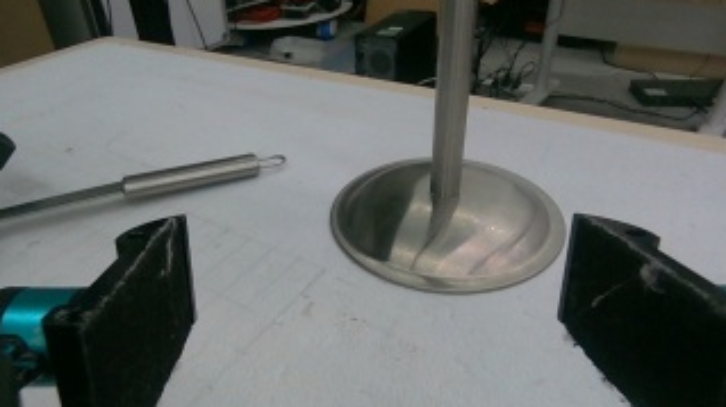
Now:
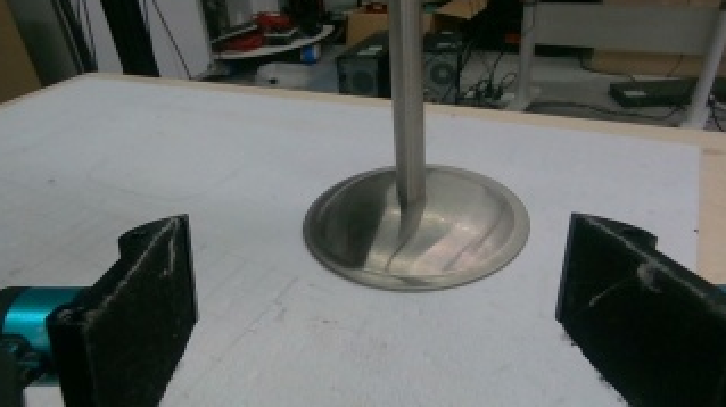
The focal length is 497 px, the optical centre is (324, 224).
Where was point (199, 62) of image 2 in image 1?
[214, 31]
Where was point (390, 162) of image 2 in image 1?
[420, 154]
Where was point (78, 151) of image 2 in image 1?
[96, 120]
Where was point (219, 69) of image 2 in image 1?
[234, 39]
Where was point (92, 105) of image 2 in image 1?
[110, 72]
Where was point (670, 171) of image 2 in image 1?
[711, 183]
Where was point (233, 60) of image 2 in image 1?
[248, 31]
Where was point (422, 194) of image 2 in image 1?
[456, 191]
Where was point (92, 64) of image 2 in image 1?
[107, 28]
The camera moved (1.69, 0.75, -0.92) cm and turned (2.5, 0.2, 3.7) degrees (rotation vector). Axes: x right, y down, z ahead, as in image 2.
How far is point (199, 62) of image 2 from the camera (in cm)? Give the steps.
In image 1: (214, 31)
Lens distortion: small
Corrected for the turn = (214, 31) rotated by (-2.5, -0.2, -3.7) degrees = (203, 63)
Disparity in x = 203 - 199 = 4 px, too small to triangulate
Estimated depth: about 267.7 cm
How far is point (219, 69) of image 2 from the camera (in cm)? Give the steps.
In image 1: (234, 39)
Lens distortion: small
Corrected for the turn = (234, 39) rotated by (-2.5, -0.2, -3.7) degrees = (223, 69)
Disparity in x = 223 - 219 = 4 px, too small to triangulate
Estimated depth: about 279.7 cm
